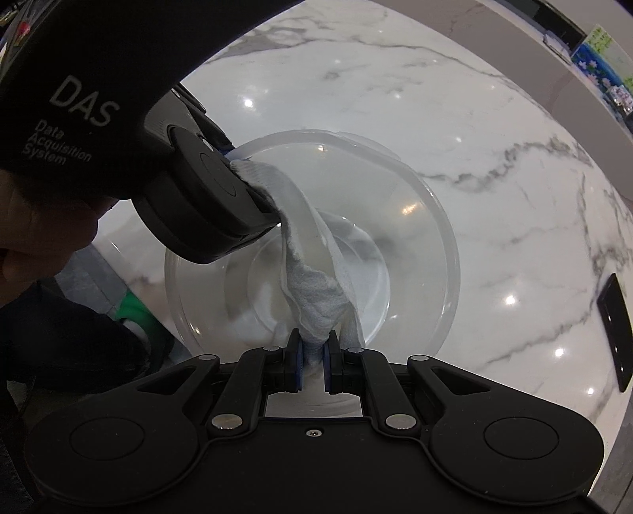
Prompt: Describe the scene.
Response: Two black gripper devices hold a pale piece of fabric over a clear round bowl on a shiny white, grey-veined table. A hand holds the device at the left, and a dark, flat, phone-like object lies near the right edge. Part of a person's leg can be seen below the table at the lower left.

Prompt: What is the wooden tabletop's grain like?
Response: The tabletop isn't wooden; it has a white marble look with grey veins.

Prompt: What's the depth of the surface at (528, 159) in this frame? [centimeters] Leave out the unit.
Response: 29.2

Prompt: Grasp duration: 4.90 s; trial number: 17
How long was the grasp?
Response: The grasp lasted 4.90 s.

Prompt: Is the bunched white cloth seen at (317, 293) in excess of 5 cm from the lens?
Response: Yes.

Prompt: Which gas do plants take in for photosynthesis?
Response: Carbon dioxide

Prompt: Depth of the surface at (255, 180) from the viewer? [centimeters] Leave out the unit.
Response: 12.5

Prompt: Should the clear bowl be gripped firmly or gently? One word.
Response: Gently

